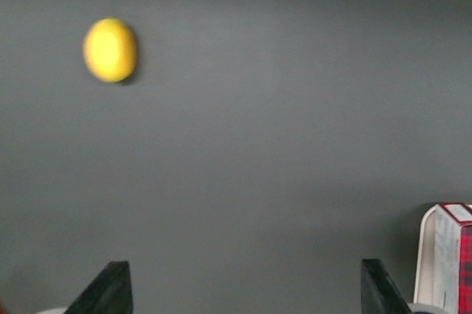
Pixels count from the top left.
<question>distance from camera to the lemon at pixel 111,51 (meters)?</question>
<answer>0.512 meters.</answer>
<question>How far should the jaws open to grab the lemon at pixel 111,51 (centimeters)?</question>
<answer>7.2 centimeters.</answer>
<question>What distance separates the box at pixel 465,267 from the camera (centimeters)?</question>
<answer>43.7 centimeters.</answer>
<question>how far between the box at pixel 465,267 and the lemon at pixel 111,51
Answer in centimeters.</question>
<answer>50.0 centimeters.</answer>
